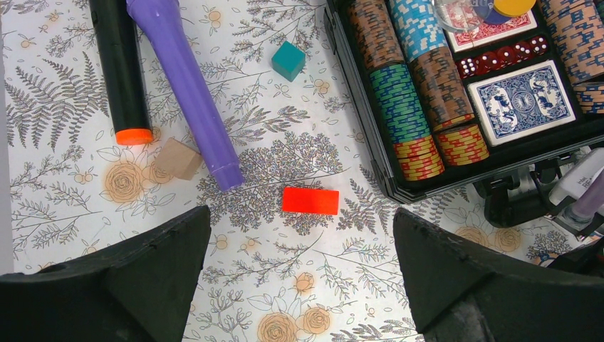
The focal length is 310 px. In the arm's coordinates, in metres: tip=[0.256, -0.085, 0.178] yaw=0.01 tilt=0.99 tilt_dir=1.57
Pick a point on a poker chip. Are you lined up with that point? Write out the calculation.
Poker chip: pixel (378, 37)
Spot straight below the gripper: (298, 211)
Error right in the picture ≈ 0.076 m
Error up in the picture ≈ 0.163 m
Picture right, in the arm's axes = (cos(yaw), sin(yaw)) = (cos(0.01), sin(0.01)) = (1.000, 0.010)
Picture up, in the arm's axes = (-sin(yaw), cos(yaw)) = (-0.010, 1.000)
Move = error right × picture right + error up × picture up = 0.076 × (1.000, 0.010) + 0.163 × (-0.010, 1.000) = (0.074, 0.164) m
Goal = tip + move = (0.256, -0.085) + (0.074, 0.164) = (0.330, 0.079) m
Length of the move = √(0.074² + 0.164²) = 0.180 m
Lined up (within 0.02 m)? 0.180 ≥ 0.02, so no
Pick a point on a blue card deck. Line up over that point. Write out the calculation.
Blue card deck: pixel (521, 100)
Spot straight below the gripper: (298, 211)
Error right in the picture ≈ 0.221 m
Error up in the picture ≈ 0.109 m
Picture right, in the arm's axes = (cos(yaw), sin(yaw)) = (cos(0.01), sin(0.01)) = (1.000, 0.010)
Picture up, in the arm's axes = (-sin(yaw), cos(yaw)) = (-0.010, 1.000)
Move = error right × picture right + error up × picture up = 0.221 × (1.000, 0.010) + 0.109 × (-0.010, 1.000) = (0.220, 0.111) m
Goal = tip + move = (0.256, -0.085) + (0.220, 0.111) = (0.476, 0.026) m
Length of the move = √(0.220² + 0.111²) = 0.246 m
Lined up to begin with (within 0.02 m)? 0.246 ≥ 0.02, so no
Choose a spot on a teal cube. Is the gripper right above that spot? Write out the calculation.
Teal cube: pixel (288, 58)
Spot straight below the gripper: (298, 211)
Error right in the picture ≈ -0.010 m
Error up in the picture ≈ 0.151 m
Picture right, in the arm's axes = (cos(yaw), sin(yaw)) = (cos(0.01), sin(0.01)) = (1.000, 0.010)
Picture up, in the arm's axes = (-sin(yaw), cos(yaw)) = (-0.010, 1.000)
Move = error right × picture right + error up × picture up = -0.010 × (1.000, 0.010) + 0.151 × (-0.010, 1.000) = (-0.012, 0.151) m
Goal = tip + move = (0.256, -0.085) + (-0.012, 0.151) = (0.244, 0.066) m
Length of the move = √((-0.012)² + 0.151²) = 0.151 m
Lined up (within 0.02 m)? 0.151 ≥ 0.02, so no
